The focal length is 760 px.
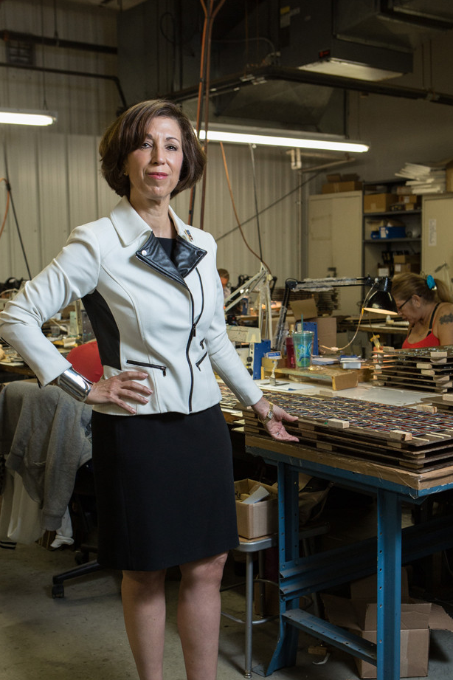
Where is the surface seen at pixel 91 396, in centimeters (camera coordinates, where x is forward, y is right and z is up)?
(167, -30, -13)

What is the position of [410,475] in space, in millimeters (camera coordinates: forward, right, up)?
(1767, 430, -317)

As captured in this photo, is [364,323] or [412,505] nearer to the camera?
[412,505]

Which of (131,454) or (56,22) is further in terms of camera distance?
(56,22)

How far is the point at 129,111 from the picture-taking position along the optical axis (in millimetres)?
1724

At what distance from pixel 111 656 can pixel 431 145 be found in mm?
7357

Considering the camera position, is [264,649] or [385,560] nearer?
[385,560]

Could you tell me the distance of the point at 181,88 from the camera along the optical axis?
23.5ft

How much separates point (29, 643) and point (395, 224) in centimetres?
703

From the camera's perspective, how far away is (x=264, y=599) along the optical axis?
8.72 ft

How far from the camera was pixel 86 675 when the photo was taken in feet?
7.48

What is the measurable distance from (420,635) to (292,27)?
16.3ft

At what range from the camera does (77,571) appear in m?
2.87

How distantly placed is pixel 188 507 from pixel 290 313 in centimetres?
329

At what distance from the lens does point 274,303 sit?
497cm

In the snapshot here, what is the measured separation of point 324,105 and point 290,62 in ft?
5.62

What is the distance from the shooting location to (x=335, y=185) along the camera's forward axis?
899 cm

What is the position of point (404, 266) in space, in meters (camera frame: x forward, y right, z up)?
(8.36, 1.94, 0.79)

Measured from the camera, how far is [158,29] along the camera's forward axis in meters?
7.32

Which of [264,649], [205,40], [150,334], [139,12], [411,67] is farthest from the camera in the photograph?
[139,12]

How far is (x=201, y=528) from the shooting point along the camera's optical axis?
1.77m

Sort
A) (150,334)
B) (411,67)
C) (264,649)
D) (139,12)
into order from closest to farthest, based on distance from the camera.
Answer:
1. (150,334)
2. (264,649)
3. (411,67)
4. (139,12)

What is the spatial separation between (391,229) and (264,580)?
6.51 m
